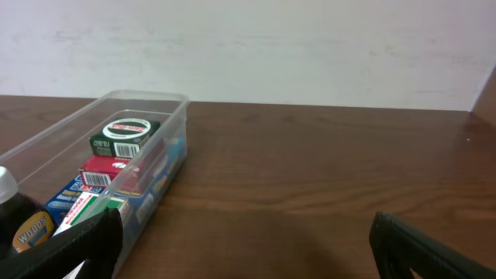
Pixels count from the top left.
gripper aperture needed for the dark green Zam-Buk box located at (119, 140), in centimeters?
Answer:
about 6.6 centimeters
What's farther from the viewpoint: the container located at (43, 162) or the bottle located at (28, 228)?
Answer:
the container
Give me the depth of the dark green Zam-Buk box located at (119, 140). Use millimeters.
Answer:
about 287 millimeters
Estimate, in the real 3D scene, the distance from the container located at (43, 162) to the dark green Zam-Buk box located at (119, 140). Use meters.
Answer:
about 0.087 meters
